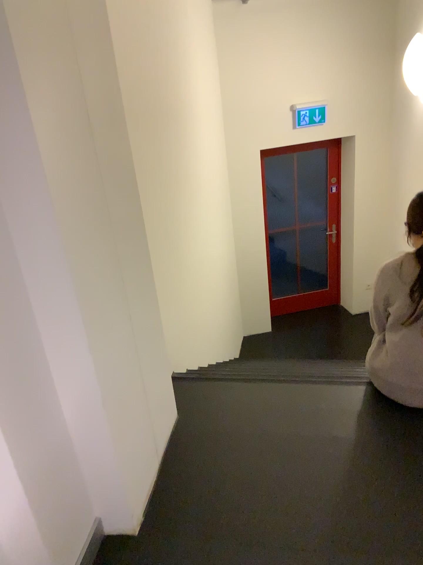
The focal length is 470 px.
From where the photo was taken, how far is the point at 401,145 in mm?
4395

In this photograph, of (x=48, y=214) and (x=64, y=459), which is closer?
(x=48, y=214)

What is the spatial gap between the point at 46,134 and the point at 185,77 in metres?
2.28

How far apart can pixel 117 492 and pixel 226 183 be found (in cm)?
357

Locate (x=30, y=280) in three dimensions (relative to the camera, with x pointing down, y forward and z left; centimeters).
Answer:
(1, 120, 46)

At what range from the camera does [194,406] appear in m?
2.10

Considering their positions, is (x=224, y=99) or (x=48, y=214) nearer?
(x=48, y=214)

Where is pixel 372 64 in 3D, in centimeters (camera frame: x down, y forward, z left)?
(-205, 452, -156)

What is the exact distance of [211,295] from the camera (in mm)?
3826

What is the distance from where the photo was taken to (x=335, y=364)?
7.38 feet

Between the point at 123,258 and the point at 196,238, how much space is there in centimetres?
182

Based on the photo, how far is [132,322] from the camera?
1.58 meters

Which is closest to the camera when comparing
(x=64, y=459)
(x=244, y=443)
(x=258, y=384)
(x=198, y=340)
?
(x=64, y=459)

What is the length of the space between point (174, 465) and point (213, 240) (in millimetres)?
2449

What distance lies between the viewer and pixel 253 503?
1595 millimetres

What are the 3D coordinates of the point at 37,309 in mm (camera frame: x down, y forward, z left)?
(85, 1225, 453)

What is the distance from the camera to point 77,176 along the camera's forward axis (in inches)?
47.1

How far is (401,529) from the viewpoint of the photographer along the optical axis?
1.45 m

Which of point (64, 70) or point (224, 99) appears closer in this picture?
point (64, 70)

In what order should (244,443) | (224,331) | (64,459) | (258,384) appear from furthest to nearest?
(224,331), (258,384), (244,443), (64,459)

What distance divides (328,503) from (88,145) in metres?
1.36

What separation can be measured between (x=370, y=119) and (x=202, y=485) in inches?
162

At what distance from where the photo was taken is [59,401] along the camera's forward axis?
4.38ft
